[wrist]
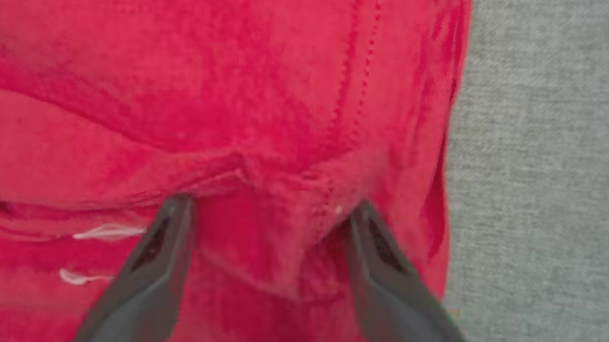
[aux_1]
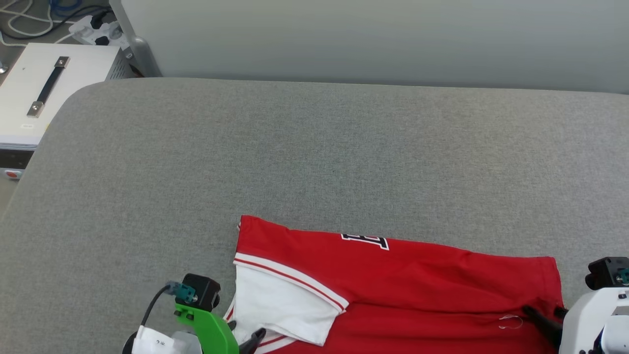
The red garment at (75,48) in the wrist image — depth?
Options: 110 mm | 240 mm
110 mm

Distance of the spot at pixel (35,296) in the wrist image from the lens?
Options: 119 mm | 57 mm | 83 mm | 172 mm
119 mm

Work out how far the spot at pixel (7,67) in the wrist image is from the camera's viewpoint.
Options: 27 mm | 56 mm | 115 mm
115 mm

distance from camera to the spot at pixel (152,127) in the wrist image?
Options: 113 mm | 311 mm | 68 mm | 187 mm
113 mm

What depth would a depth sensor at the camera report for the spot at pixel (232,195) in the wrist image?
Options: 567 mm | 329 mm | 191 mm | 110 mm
110 mm

